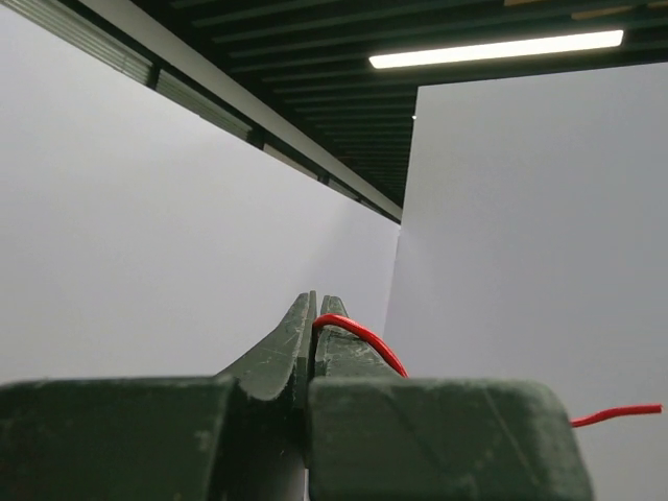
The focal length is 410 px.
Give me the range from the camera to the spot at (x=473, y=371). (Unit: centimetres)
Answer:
61.5 centimetres
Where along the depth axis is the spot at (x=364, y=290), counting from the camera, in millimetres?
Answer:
609 millimetres
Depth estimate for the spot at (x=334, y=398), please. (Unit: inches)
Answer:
1.3 inches
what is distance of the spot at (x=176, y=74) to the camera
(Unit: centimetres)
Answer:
193.7 centimetres
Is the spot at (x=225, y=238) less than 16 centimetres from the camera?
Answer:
No
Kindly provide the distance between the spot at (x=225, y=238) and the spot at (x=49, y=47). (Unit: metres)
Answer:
0.189 metres
